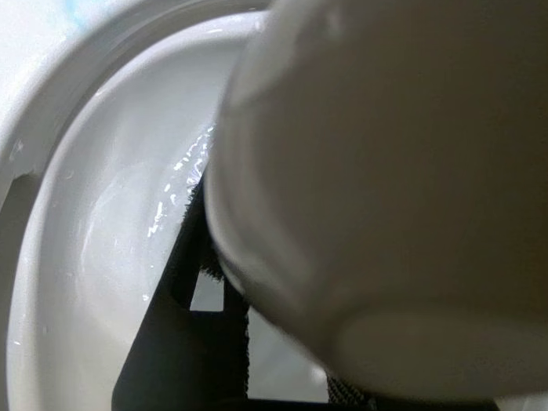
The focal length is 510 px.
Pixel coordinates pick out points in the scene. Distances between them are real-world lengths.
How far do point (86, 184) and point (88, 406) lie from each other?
0.150 metres

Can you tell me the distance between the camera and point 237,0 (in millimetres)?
263

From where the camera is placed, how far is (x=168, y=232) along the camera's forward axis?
0.378 metres

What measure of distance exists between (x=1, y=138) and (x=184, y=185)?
6.20 inches

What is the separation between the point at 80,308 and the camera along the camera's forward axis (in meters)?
0.343

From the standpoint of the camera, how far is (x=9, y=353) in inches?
11.47

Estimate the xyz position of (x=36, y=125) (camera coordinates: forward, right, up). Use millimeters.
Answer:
(252, -125, 42)

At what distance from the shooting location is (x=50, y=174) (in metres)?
0.292

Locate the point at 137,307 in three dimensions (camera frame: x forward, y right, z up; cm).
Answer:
(36.8, -10.2, -7.6)

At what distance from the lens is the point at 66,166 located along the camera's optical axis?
0.301 metres

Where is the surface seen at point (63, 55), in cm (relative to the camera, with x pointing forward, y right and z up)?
(23.0, -10.1, 7.2)

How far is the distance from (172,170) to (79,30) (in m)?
0.158

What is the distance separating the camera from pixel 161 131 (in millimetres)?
346

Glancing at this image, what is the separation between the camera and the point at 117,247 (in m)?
0.358

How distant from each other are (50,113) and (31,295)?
11.9 centimetres

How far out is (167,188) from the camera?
1.235ft
